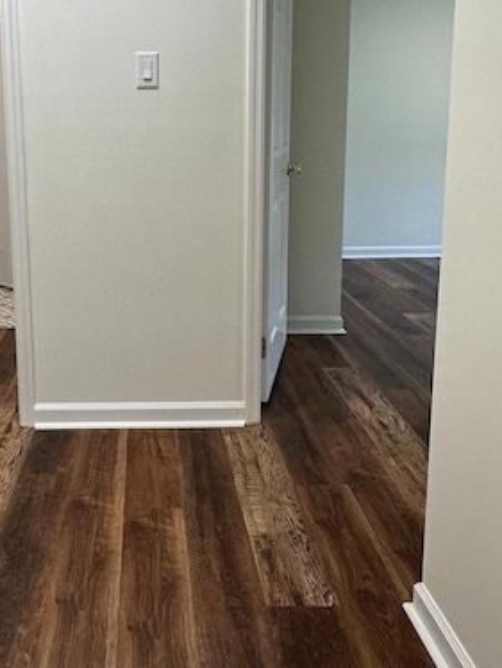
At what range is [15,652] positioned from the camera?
1.38 meters

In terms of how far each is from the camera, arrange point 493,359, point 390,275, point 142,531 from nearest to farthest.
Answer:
point 493,359
point 142,531
point 390,275

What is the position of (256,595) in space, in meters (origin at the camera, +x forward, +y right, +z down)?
(1.63, -0.01, 0.60)

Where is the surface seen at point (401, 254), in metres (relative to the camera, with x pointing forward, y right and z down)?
(5.30, 1.20, -0.74)

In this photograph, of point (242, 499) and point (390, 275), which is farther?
point (390, 275)

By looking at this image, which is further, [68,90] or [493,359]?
[68,90]

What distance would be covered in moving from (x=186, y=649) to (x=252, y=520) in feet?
1.60

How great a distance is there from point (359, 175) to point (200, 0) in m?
3.33

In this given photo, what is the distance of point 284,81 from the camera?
245 cm

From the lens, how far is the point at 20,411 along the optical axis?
2.25m

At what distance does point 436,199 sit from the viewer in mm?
5159

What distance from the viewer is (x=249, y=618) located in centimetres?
155

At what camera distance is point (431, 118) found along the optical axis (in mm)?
4948

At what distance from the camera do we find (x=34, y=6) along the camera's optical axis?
69.2 inches

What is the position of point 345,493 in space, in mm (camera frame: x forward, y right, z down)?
(2070, 260, 457)

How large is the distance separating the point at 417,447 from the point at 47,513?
1.31 meters

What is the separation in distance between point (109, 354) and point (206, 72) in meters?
1.09

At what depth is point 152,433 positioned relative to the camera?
7.55 feet

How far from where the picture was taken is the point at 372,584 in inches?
67.5

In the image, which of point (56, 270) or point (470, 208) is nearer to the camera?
point (470, 208)

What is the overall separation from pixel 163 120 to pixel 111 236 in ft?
1.51

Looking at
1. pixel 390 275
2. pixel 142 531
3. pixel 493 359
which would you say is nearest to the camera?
pixel 493 359

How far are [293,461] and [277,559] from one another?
487 mm
